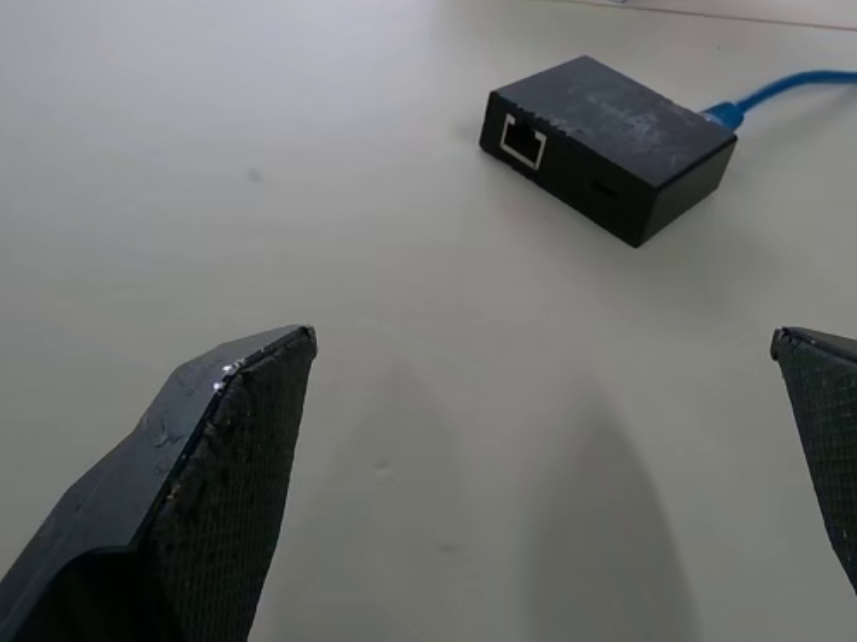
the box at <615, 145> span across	0.06 meters
